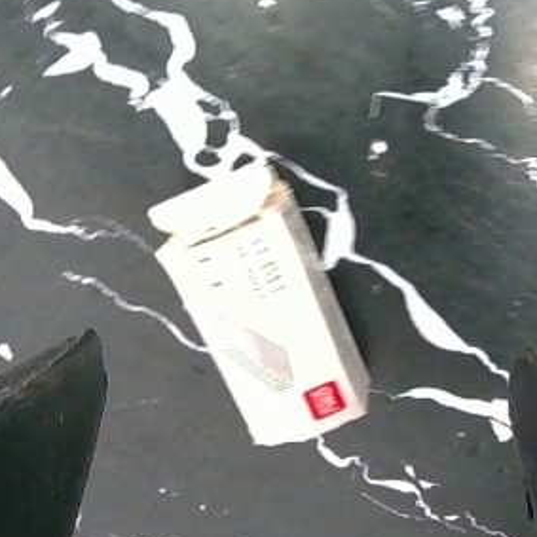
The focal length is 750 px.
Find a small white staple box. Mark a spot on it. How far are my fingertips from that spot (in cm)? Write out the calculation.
Where the fingertips would meet: at (301, 359), depth ≈ 14.9 cm
Small white staple box: at (262, 308), depth ≈ 16.4 cm
Ahead = object depth - fingertip depth = 16.4 - 14.9 = 1.5 cm
Right of the fingertips ≈ -0.9 cm
Down from the fingertips ≈ -0.9 cm
Total distance = √(ahead² + right² + down²) = √(1.5² + (-0.9)² + (-0.9)²) = 2.0 cm
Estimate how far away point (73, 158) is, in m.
0.173
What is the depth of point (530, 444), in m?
0.133
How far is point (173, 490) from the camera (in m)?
0.211
